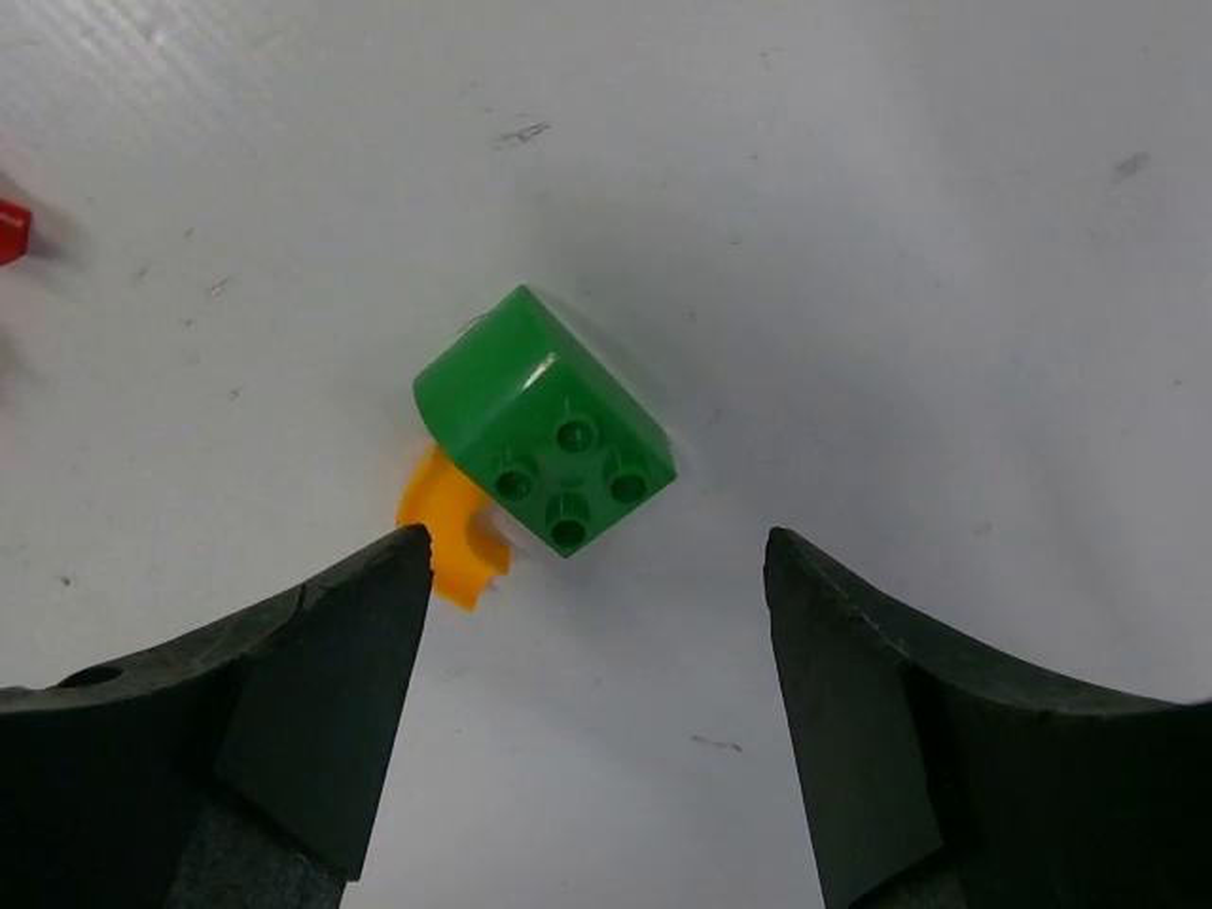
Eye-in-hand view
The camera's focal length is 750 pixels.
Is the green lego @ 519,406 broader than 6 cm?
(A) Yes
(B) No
(B)
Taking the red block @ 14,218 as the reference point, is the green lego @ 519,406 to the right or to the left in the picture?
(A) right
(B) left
(A)
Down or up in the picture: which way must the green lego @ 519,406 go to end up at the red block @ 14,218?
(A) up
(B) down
(A)
